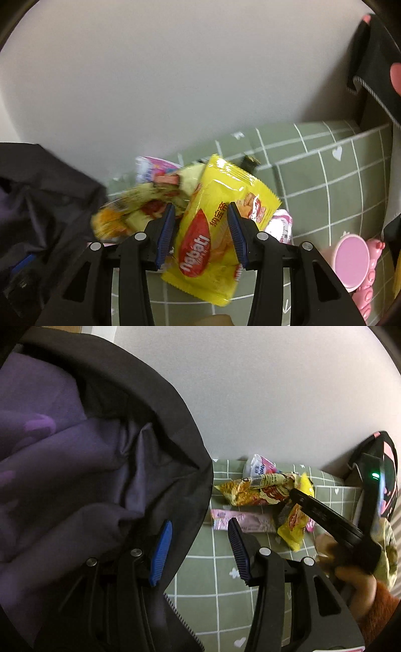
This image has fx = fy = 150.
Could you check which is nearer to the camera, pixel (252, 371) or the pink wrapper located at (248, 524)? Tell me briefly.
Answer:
It's pixel (252, 371).
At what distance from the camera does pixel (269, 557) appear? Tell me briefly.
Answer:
Looks like 2.7 inches.
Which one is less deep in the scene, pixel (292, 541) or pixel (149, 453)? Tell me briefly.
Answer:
Pixel (149, 453) is closer to the camera.
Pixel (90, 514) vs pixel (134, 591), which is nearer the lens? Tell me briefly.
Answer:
Pixel (134, 591), it seems.
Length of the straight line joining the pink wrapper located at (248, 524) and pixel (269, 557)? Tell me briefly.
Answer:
~6.2 inches
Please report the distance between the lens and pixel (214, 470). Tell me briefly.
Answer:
About 10.6 inches.
